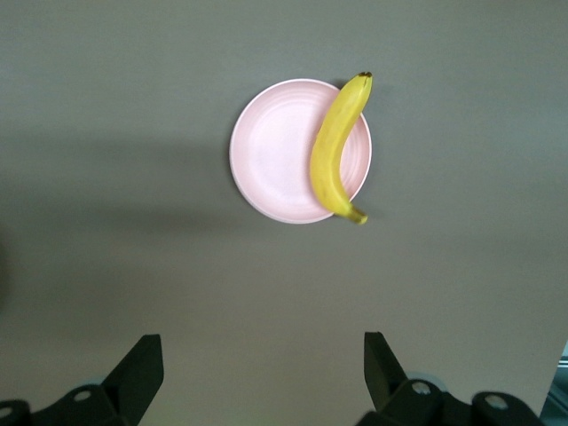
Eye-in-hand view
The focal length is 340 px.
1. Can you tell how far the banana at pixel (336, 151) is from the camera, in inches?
17.8 in.
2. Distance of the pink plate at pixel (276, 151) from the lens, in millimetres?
482 mm, roughly.
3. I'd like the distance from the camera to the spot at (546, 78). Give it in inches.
I'd say 19.9 in.
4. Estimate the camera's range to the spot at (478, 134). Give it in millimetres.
Close to 516 mm.
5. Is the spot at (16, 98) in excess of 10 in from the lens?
yes
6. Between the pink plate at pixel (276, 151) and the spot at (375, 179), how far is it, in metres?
Best guess: 0.157 m.
